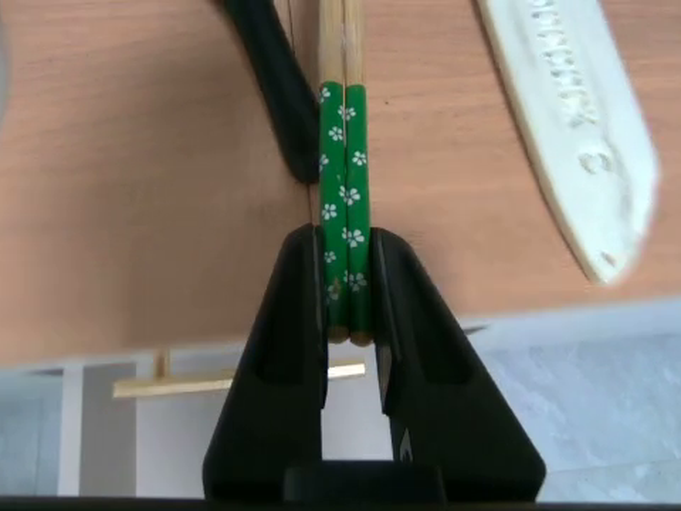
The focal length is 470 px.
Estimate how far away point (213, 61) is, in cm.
22.1
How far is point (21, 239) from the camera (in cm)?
18.9
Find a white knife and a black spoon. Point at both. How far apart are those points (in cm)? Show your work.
White knife: at (568, 128), depth ≈ 19.9 cm
Black spoon: at (270, 85), depth ≈ 19.7 cm
Difference in the image plane ≈ 12.9 cm
Depth difference = 19.9 − 19.7 = 0.2 cm
Straight-line distance = √(difference in the image plane² + depth difference²) = √(12.9² + 0.2²) = 12.9 cm
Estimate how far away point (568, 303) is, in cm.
18.4
